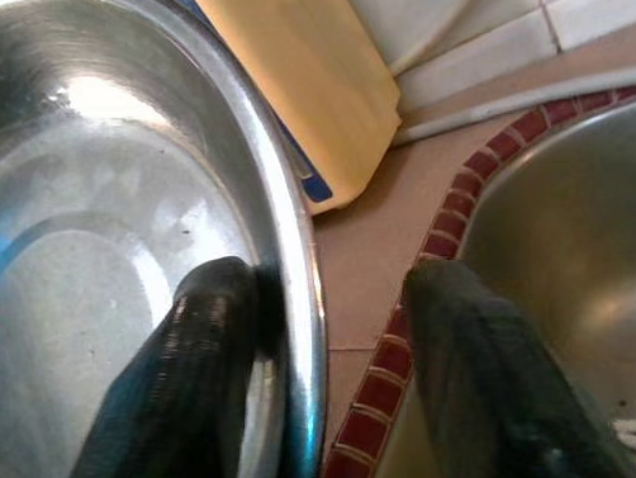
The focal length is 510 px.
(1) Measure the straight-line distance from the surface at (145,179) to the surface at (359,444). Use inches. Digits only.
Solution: 5.3
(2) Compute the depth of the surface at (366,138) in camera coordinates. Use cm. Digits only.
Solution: 34.1
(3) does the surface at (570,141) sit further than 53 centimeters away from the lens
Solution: No.
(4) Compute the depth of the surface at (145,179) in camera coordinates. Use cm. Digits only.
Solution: 13.3
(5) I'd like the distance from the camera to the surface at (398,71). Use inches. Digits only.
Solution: 16.5
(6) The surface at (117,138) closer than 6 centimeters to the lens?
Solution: No.
